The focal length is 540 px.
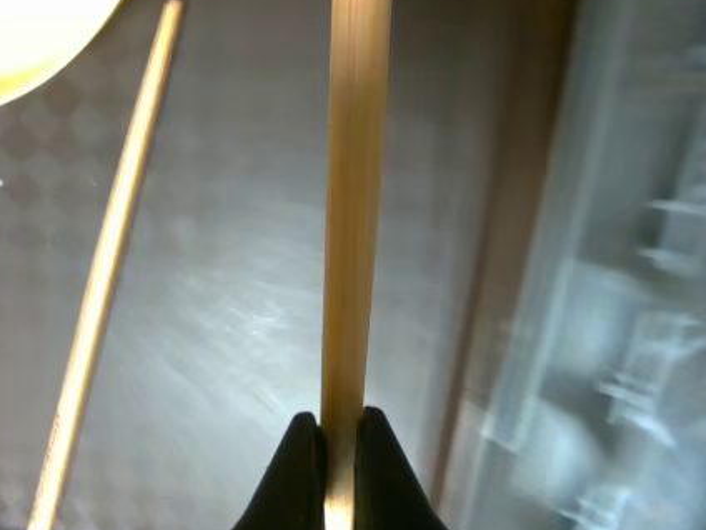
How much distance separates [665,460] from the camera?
21.3 centimetres

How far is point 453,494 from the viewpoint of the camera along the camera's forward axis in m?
0.222

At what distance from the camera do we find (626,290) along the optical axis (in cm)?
19.3

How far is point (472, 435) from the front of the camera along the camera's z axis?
0.703 feet

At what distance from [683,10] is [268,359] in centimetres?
18.1

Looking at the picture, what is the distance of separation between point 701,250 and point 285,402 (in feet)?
0.524

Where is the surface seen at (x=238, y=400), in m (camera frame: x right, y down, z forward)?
(-0.047, 0.055, 0.219)

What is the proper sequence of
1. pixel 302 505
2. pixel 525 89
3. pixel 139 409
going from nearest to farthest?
1. pixel 302 505
2. pixel 525 89
3. pixel 139 409

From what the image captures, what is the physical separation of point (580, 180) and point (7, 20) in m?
0.201

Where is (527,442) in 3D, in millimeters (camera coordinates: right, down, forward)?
(67, 69, 214)

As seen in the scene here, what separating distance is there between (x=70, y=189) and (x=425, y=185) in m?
0.130

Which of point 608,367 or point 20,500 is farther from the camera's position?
point 20,500

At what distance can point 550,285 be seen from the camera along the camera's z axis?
195 mm

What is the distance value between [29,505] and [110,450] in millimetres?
55

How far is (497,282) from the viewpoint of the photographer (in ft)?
0.640

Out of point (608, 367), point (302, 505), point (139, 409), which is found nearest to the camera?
point (302, 505)

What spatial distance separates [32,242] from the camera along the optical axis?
202 millimetres

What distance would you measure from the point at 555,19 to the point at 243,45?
10.0cm

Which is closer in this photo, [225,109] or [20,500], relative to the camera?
[225,109]

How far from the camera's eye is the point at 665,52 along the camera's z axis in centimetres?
17.1

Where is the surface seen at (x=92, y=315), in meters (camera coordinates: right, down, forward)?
(-0.104, 0.020, 0.211)

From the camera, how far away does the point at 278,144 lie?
0.613 feet

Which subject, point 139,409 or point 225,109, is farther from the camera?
point 139,409
